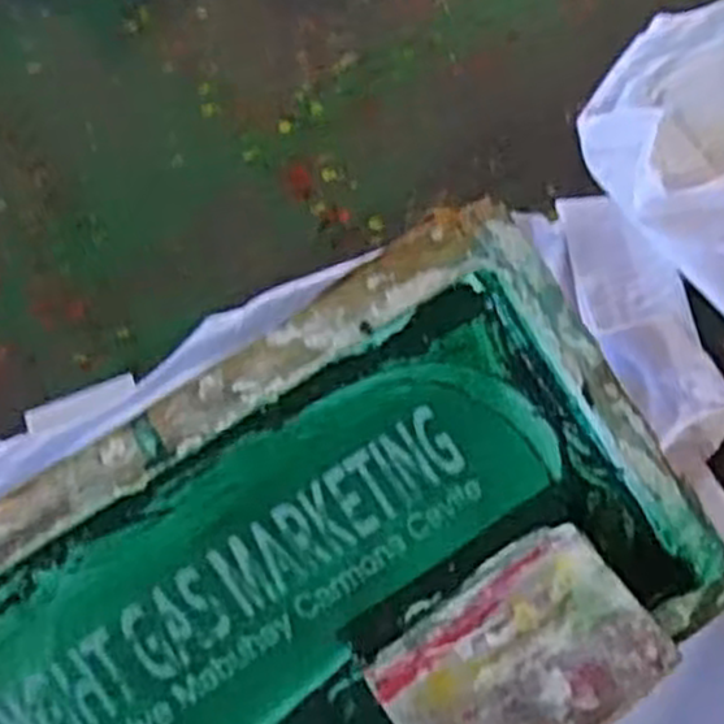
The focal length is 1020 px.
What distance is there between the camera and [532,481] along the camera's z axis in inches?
20.87

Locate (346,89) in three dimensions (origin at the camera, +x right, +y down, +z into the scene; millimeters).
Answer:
(-10, -203, 763)

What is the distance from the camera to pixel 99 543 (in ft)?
1.64

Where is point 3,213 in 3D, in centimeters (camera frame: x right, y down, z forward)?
(-24.5, -10.3, 73.6)

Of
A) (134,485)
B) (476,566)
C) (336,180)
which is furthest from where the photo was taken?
(336,180)

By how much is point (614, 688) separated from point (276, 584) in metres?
0.17

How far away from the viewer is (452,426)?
0.53 m

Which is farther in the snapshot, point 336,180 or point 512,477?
point 336,180

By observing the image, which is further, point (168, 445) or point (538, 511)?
point (538, 511)

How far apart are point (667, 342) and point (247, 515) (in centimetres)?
27.4

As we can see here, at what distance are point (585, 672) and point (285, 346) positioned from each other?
0.677 feet

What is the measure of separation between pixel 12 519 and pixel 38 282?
0.29 metres

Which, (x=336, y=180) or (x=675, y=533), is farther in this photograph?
(x=336, y=180)

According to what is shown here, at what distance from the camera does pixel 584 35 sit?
30.22 inches

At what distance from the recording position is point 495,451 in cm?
53.0

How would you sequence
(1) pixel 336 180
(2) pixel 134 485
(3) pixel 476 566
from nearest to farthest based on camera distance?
(2) pixel 134 485, (3) pixel 476 566, (1) pixel 336 180

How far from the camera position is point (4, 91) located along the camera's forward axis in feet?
2.60

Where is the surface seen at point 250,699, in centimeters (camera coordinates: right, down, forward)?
(-5.3, 16.4, 50.8)

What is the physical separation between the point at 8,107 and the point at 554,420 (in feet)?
1.61

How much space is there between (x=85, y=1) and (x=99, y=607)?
53.6cm

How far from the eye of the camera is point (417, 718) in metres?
0.47

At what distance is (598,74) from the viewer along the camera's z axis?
742mm

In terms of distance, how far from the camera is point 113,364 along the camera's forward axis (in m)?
0.68
